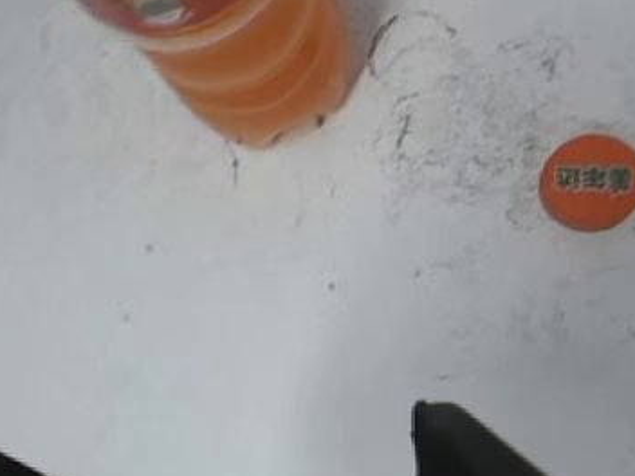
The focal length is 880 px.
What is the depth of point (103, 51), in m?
0.33
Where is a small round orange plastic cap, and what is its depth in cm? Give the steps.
Location: (594, 179)
Opposite edges: (592, 134), (592, 229)
Size in the image = 229 - 134 = 95 px
Real size ≈ 2.9 cm
Distance = focal length · real size / size in the image = 880 · 2.9 / 95 = 26.9 cm
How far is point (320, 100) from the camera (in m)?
0.28
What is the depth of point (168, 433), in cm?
31.2
